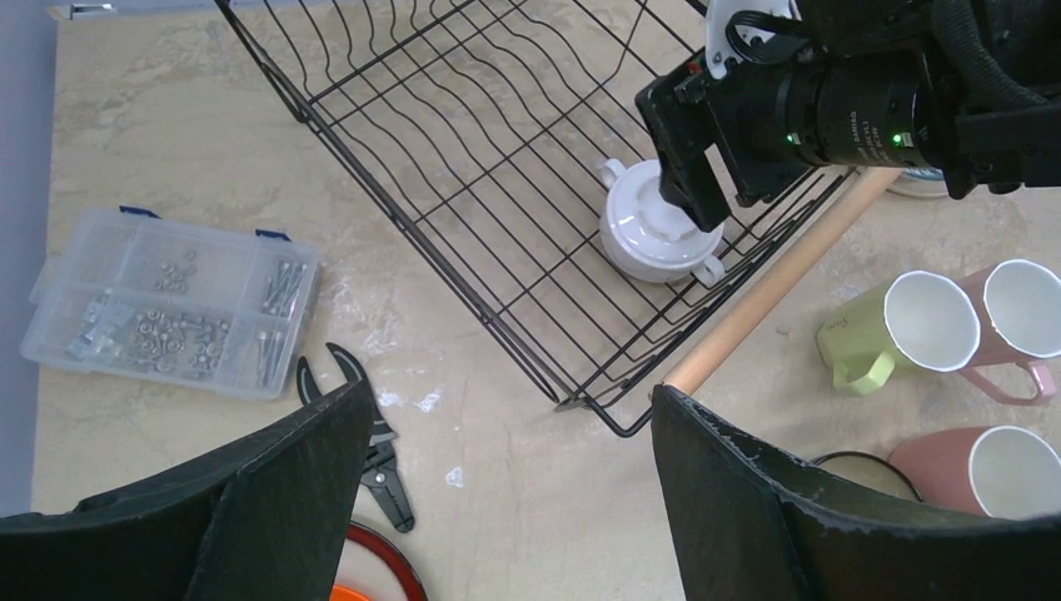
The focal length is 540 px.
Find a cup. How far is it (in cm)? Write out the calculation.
Location: (903, 328)
Endpoints: (879, 286), (913, 369)
Apparent size = sqrt((913 - 879)^2 + (369 - 286)^2) = 90 px
True size ≈ 7.0 cm
Depth = focal length * true size / apparent size = 540 * 7.0 / 90 = 42.0 cm
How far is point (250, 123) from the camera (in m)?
0.541
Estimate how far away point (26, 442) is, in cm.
44.3
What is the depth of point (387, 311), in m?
0.502
